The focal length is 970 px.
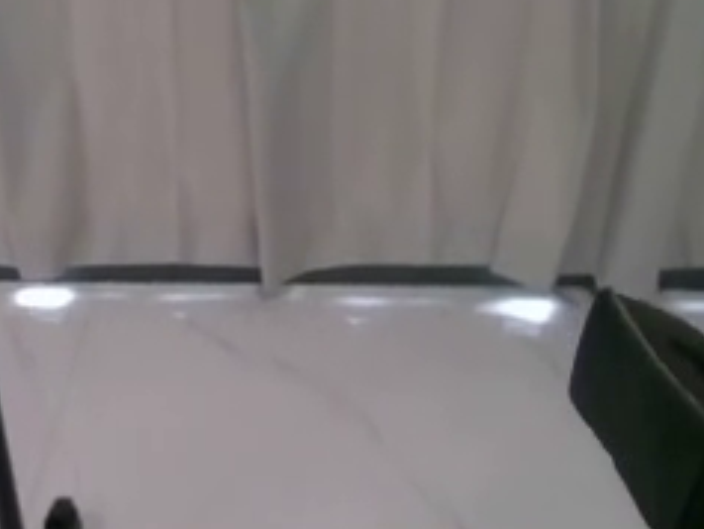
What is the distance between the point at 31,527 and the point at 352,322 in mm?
641

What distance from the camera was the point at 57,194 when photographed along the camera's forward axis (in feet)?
5.054

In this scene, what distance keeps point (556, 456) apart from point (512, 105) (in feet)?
1.865

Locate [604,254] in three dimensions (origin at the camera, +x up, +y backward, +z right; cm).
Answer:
(1.1, -162.6, 38.0)

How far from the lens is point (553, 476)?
1252mm

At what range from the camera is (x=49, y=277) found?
1.572 metres

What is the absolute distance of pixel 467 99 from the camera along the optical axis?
157.9 centimetres

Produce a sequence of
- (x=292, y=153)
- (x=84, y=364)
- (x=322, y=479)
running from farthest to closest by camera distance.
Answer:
(x=292, y=153), (x=84, y=364), (x=322, y=479)

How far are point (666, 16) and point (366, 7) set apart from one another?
400mm

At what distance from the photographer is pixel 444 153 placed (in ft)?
5.280

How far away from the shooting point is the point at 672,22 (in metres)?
1.440

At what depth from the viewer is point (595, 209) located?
1.602 m

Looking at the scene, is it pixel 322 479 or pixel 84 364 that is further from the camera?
pixel 84 364

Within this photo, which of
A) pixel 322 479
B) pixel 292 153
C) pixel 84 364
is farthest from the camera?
pixel 292 153

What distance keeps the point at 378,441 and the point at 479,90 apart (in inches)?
23.25

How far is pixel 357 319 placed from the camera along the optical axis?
61.36 inches

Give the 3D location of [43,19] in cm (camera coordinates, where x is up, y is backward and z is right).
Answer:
(37.6, -144.0, -46.8)

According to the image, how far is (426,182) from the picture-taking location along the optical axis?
5.322ft

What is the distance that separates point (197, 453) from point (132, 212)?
0.512 metres

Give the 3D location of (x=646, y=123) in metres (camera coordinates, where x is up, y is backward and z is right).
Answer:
(0.194, -1.501, 0.401)

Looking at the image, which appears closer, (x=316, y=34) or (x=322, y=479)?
(x=322, y=479)

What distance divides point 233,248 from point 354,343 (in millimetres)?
275

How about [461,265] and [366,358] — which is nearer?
[366,358]
